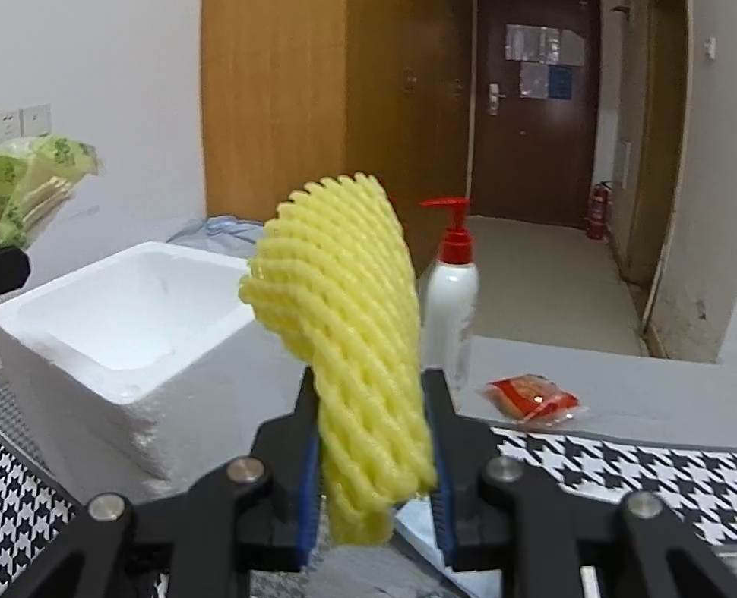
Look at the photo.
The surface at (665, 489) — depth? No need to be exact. Its depth is about 31 centimetres.
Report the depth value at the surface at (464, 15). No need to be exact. Estimated at 289 centimetres.
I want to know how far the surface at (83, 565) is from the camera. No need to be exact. Looks like 6 centimetres.
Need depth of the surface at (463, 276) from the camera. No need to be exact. Roughly 38 centimetres from the viewpoint.
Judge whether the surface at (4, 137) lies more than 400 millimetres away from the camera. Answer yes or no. Yes
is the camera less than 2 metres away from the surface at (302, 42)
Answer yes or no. Yes
